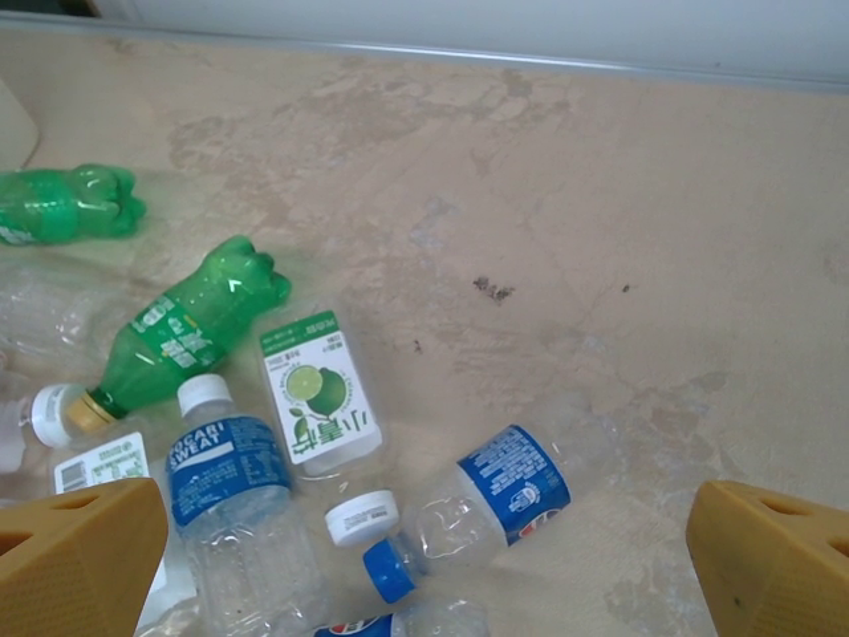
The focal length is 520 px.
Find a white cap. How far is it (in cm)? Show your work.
Pixel: (204, 390)
Edge pixels: (178, 399), (225, 385)
Span in the image = √((225 − 178)² + (399 − 385)²) = 49 px
Actual span ≈ 2.9 cm
Depth = focal length × actual span ÷ span in the image = 520 × 2.9 ÷ 49 = 30.8 cm
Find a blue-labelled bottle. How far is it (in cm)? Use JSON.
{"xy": [496, 494], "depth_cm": 27.1}
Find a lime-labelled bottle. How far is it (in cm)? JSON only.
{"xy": [317, 398], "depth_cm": 32.0}
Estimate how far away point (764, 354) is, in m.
0.359
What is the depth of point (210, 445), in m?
0.285
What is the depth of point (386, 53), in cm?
56.0
